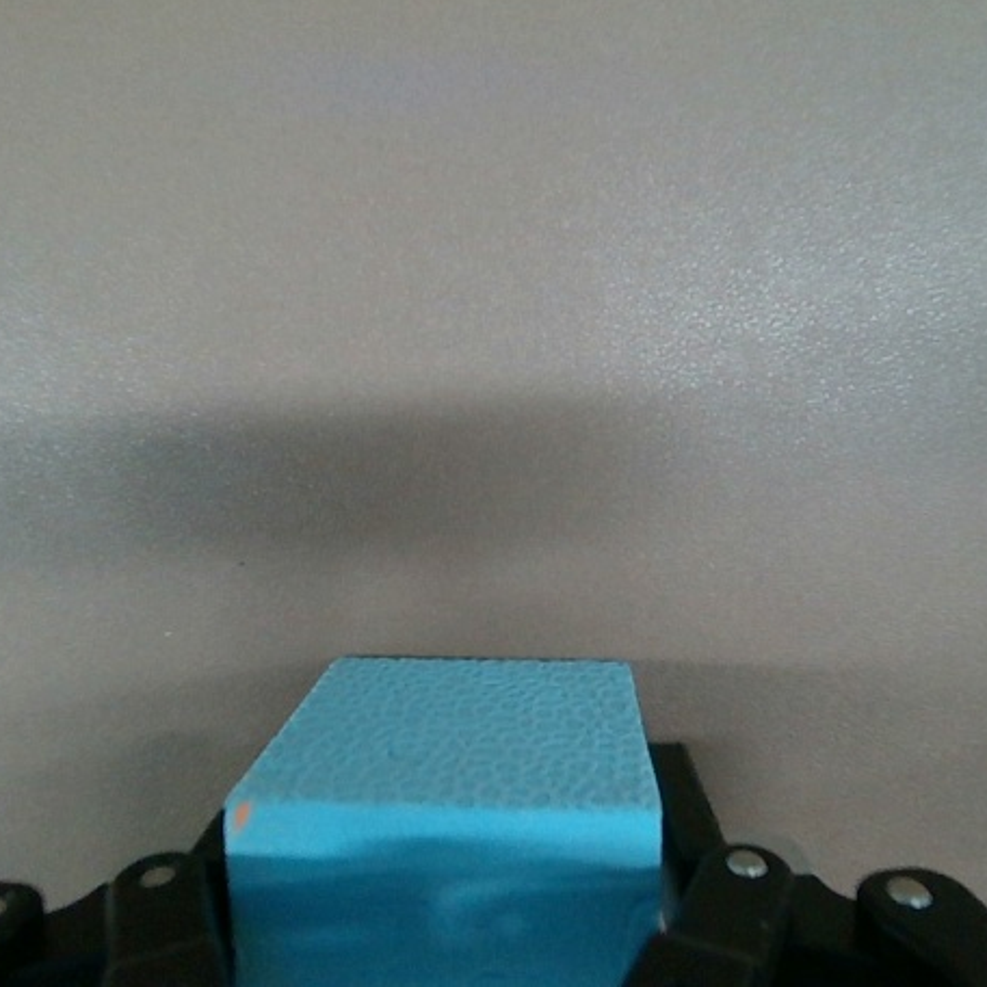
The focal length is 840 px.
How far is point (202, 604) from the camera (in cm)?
16.8
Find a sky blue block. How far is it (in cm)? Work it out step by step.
Pixel: (446, 823)
Edge pixels: (226, 822), (659, 822)
Size in the image = 659 - 226 = 433 px
Real size ~ 5.7 cm
Distance = focal length * real size / size in the image = 840 * 5.7 / 433 = 11.1 cm
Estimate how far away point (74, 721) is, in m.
0.172
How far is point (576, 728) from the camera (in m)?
0.132
